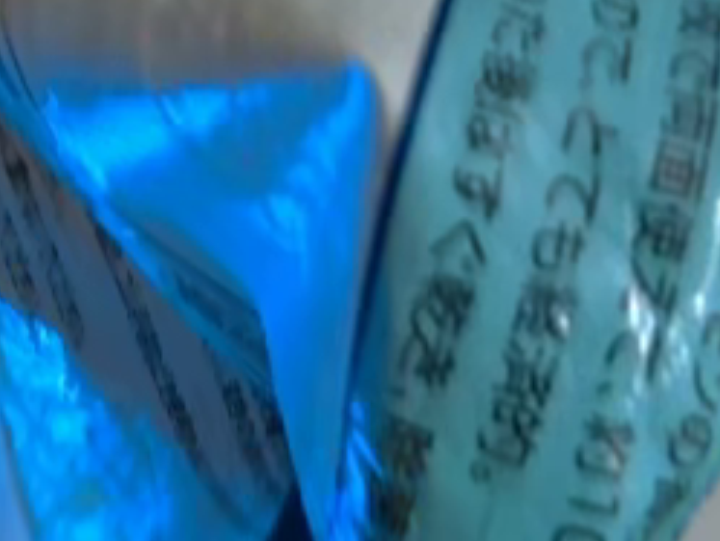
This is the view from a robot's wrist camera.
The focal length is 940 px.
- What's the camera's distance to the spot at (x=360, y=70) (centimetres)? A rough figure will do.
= 6
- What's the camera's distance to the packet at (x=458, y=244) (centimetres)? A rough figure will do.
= 6
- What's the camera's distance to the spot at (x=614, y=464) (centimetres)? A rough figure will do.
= 6
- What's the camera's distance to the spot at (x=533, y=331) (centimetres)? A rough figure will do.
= 6
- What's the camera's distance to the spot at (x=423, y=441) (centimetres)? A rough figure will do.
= 7
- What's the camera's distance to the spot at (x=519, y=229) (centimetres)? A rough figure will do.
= 6
